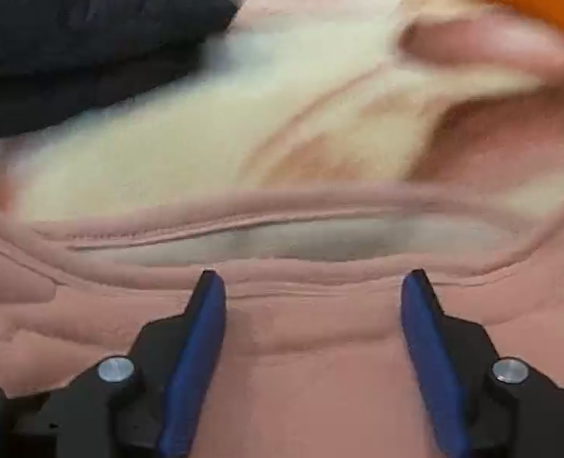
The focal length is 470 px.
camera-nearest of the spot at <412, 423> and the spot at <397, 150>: spot at <412, 423>
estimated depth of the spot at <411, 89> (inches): 9.2
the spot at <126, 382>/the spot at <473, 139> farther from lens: spot at <473, 139>
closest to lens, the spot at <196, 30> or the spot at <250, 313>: spot at <250, 313>
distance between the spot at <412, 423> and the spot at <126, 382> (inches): 2.4
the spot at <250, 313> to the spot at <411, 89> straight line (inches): 6.4
